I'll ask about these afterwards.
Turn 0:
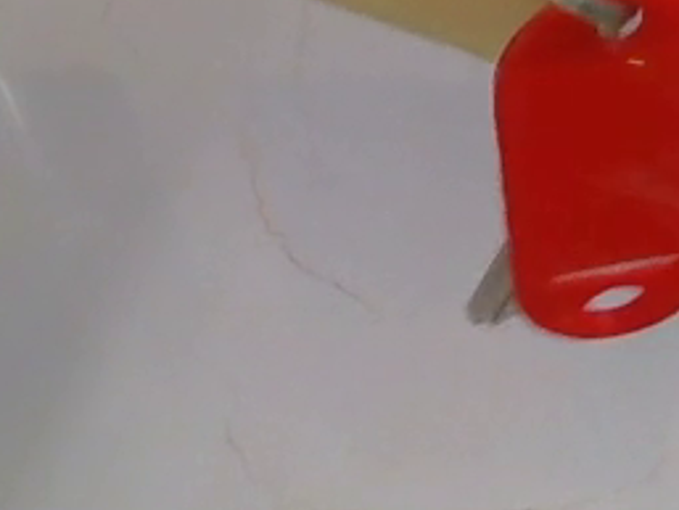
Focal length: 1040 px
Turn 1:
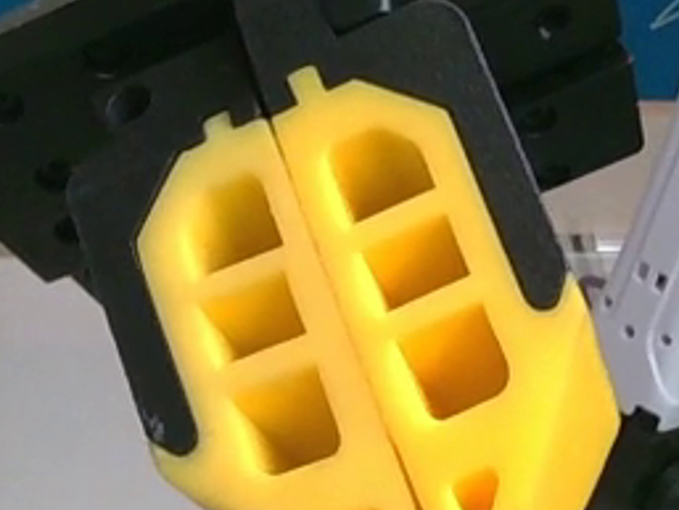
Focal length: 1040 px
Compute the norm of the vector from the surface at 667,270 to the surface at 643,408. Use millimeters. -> The distance is about 67 millimetres.
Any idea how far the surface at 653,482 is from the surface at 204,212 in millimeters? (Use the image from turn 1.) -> Approximately 410 millimetres.
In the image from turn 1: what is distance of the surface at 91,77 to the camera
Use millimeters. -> The camera is 137 millimetres from the surface at 91,77.
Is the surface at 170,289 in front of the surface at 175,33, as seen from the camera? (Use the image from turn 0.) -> Yes
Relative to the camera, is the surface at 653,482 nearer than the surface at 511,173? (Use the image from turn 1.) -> No
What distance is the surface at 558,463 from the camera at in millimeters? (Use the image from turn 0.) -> I'd say 465 millimetres.
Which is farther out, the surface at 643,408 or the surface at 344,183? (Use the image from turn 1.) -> Farther: the surface at 643,408
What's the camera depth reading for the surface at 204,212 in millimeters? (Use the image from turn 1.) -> It's 125 millimetres away.
